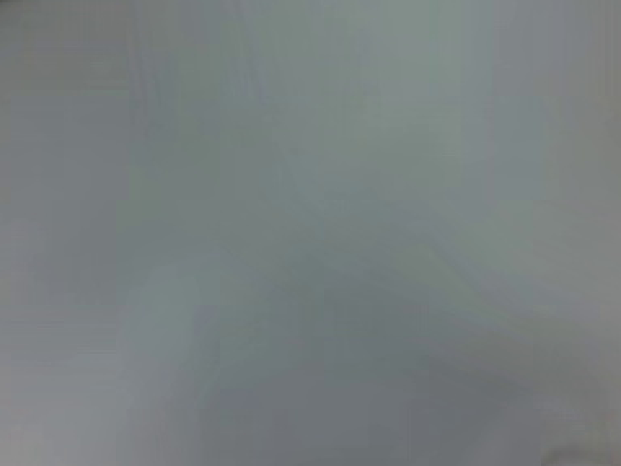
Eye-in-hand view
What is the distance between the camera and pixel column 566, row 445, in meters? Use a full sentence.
The camera sees pixel column 566, row 445 at a depth of 0.193m.
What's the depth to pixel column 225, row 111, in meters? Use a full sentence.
The distance between the lens and pixel column 225, row 111 is 0.199m.
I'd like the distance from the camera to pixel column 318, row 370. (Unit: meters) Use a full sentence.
The camera sees pixel column 318, row 370 at a depth of 0.196m.
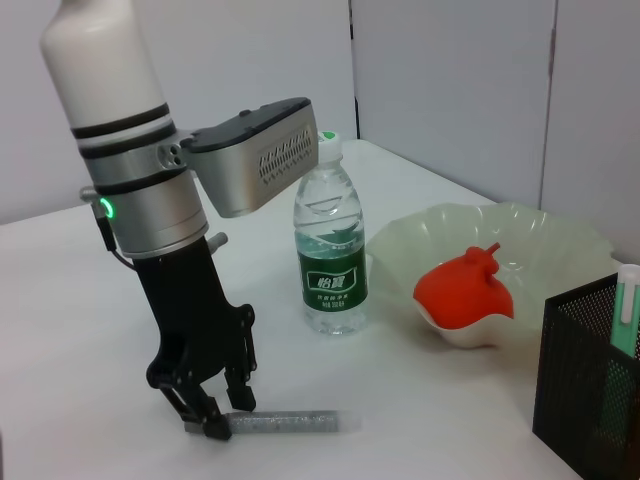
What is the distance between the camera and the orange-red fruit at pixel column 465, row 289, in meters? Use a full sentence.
The camera sees the orange-red fruit at pixel column 465, row 289 at a depth of 0.488m.
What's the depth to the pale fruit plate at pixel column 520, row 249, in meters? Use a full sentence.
The distance between the lens and the pale fruit plate at pixel column 520, row 249 is 0.603m.
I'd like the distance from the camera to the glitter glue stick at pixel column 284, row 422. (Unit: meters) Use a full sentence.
The camera sees the glitter glue stick at pixel column 284, row 422 at a depth of 0.442m.
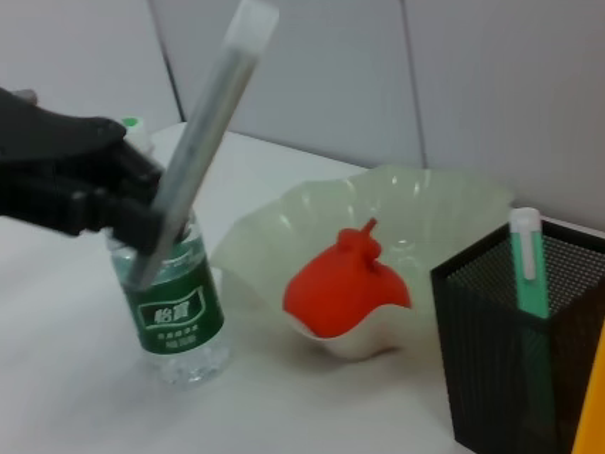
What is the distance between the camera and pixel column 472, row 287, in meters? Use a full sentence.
The camera sees pixel column 472, row 287 at a depth of 0.449m.
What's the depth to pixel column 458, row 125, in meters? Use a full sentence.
The distance between the lens and pixel column 458, row 125 is 0.723m.
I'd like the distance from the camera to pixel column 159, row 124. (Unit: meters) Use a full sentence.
The camera sees pixel column 159, row 124 at a depth of 1.051m.
